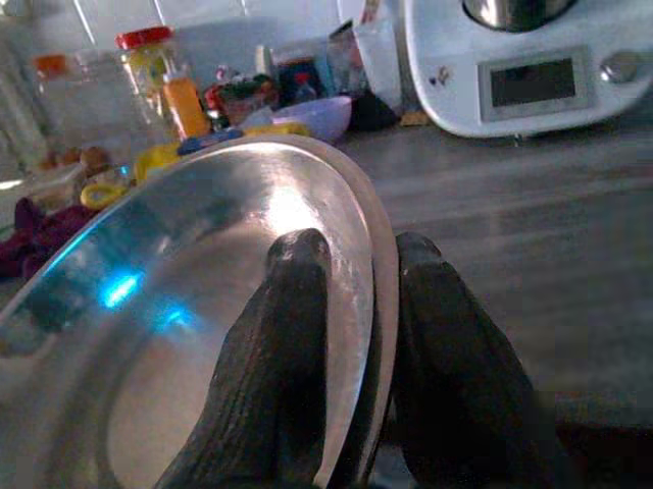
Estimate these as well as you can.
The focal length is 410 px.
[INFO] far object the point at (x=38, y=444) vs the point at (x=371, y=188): The point at (x=38, y=444).
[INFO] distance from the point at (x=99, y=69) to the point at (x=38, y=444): 33.9 inches.
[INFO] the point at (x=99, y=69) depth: 32.2 inches.
